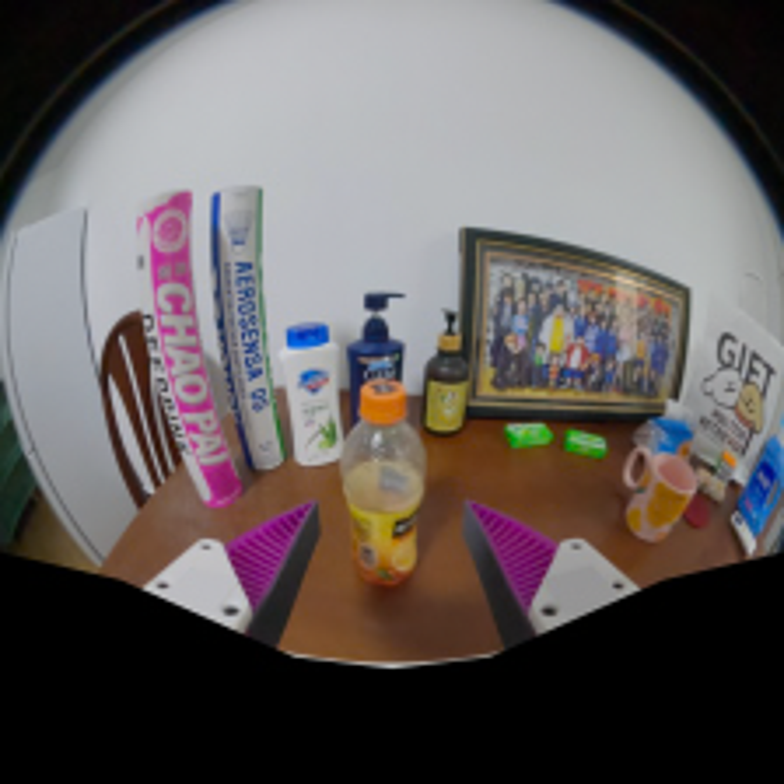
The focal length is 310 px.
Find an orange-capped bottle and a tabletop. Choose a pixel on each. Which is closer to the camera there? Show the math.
Orange-capped bottle: at (383, 491), depth ≈ 20.8 cm
Tabletop: at (211, 526), depth ≈ 31.5 cm
Depths: 20.8 < 31.5
Answer: orange-capped bottle
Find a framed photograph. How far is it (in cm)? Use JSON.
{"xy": [575, 337], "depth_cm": 51.9}
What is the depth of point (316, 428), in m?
0.416
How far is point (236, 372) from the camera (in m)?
0.343
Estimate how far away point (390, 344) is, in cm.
42.2
